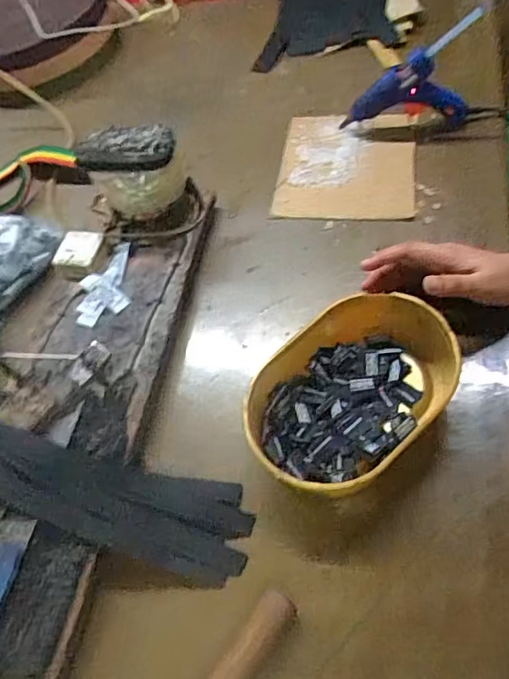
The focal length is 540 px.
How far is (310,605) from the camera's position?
0.41 meters

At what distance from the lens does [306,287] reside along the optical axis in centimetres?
56.4

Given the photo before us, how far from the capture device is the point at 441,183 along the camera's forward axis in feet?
1.96

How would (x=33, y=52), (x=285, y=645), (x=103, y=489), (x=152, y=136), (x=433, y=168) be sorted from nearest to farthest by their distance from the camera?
(x=285, y=645)
(x=103, y=489)
(x=152, y=136)
(x=433, y=168)
(x=33, y=52)

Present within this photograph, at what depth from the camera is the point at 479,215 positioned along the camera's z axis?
563 millimetres

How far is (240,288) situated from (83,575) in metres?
0.31

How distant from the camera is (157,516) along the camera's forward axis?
0.44m

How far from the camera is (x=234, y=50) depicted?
910 millimetres

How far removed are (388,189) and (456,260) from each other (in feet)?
0.57

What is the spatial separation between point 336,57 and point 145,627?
0.74 metres

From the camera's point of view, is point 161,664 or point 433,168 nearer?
point 161,664

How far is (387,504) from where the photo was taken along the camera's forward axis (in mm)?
438

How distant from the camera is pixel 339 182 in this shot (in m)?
0.62

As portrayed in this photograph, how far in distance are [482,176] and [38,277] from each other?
506mm

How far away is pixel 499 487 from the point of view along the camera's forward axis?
0.43 metres

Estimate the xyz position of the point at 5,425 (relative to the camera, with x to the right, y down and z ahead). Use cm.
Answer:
(-20.1, 7.0, 43.8)

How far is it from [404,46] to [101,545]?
73.3 centimetres

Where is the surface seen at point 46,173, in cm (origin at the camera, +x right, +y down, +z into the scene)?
(-28.1, -22.5, 73.9)

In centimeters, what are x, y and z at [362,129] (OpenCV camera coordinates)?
(13.2, -25.5, 65.4)

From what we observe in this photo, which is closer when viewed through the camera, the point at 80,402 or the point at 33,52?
the point at 80,402

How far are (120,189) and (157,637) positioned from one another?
0.42 meters

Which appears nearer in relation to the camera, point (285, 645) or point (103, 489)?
point (285, 645)

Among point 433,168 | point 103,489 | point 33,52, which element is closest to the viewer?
point 103,489
